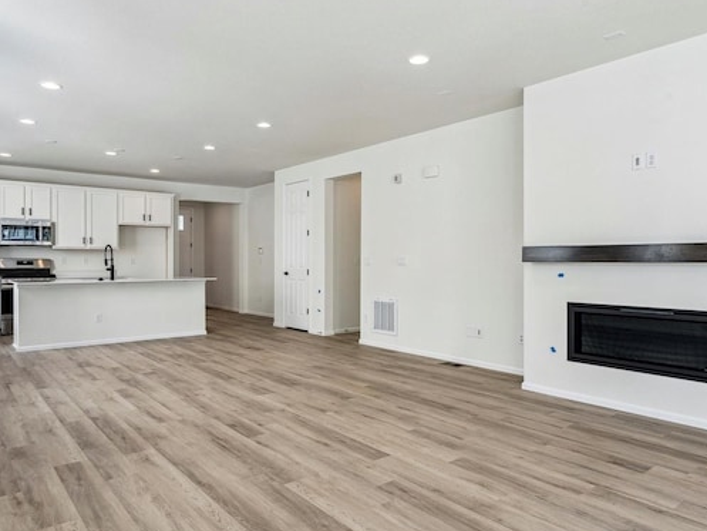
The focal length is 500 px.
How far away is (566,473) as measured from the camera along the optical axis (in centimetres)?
277

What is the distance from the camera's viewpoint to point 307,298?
8.10 m

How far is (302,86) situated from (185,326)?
15.1ft

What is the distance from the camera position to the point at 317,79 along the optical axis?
4.26 metres

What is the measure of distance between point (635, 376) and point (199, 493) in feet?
10.5

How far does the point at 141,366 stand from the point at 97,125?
2.78 metres

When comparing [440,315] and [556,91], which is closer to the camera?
[556,91]

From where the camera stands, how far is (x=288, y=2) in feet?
9.77

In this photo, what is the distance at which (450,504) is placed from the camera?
2429mm

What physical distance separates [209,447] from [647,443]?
2.77m

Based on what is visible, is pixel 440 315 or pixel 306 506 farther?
pixel 440 315

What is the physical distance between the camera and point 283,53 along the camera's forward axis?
3723mm

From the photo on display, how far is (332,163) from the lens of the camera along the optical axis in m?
7.56

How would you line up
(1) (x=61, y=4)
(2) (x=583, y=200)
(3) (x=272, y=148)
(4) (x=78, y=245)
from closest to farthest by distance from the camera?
(1) (x=61, y=4)
(2) (x=583, y=200)
(3) (x=272, y=148)
(4) (x=78, y=245)

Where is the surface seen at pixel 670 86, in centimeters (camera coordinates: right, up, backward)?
(229, 130, -363)

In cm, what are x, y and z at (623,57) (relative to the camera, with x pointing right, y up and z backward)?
(207, 159, -384)

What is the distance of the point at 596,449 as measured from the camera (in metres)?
3.12

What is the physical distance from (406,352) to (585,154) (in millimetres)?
3250

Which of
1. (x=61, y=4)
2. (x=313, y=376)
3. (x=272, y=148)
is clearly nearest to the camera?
(x=61, y=4)

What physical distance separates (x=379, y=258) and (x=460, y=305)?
152 centimetres

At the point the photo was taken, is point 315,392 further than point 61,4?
Yes

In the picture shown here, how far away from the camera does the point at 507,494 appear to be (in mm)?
2527

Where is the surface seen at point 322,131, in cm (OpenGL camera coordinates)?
(-38, 161, -604)
